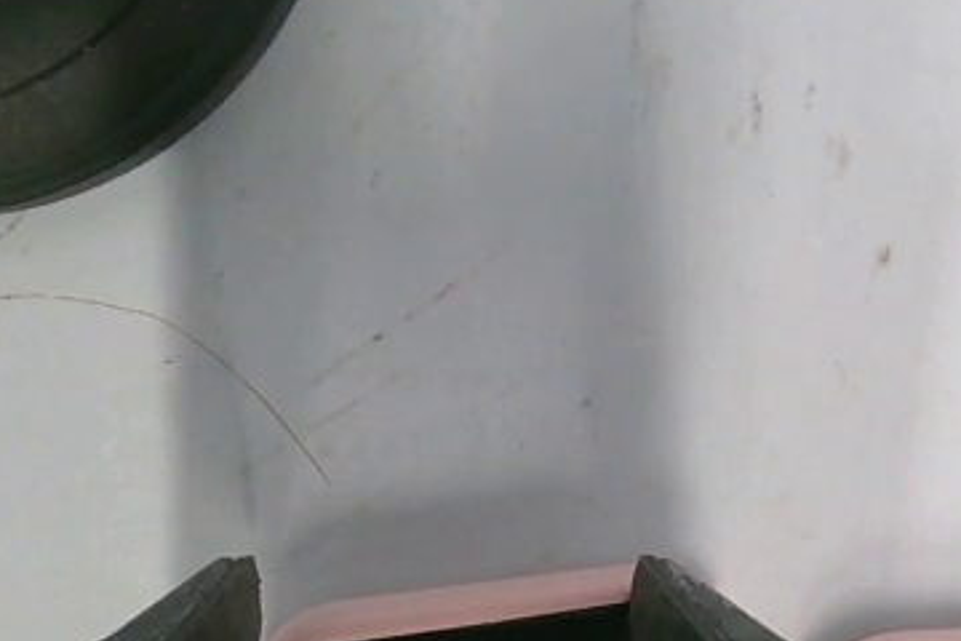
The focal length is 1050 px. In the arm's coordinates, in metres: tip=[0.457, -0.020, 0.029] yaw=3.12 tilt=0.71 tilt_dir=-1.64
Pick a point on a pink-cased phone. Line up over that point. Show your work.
Pink-cased phone: at (364, 620)
Spot straight below the gripper: (439, 557)
Offset right in the picture ≈ -0.011 m
Offset up in the picture ≈ -0.008 m
Picture right, in the arm's axes = (cos(yaw), sin(yaw)) = (cos(3.12), sin(3.12)) = (-1.000, 0.022)
Picture up, in the arm's axes = (-sin(yaw), cos(yaw)) = (-0.022, -1.000)
Move = offset right * picture right + offset up * picture up = -0.011 * (-1.000, 0.022) + (-0.008) * (-0.022, -1.000) = (0.011, 0.008) m
New position = tip + move = (0.457, -0.020) + (0.011, 0.008) = (0.468, -0.012) m
Length of the move = sqrt(0.011^2 + 0.008^2) = 0.014 m
Already lined up (within 0.02 m)? 0.014 < 0.02, so yes
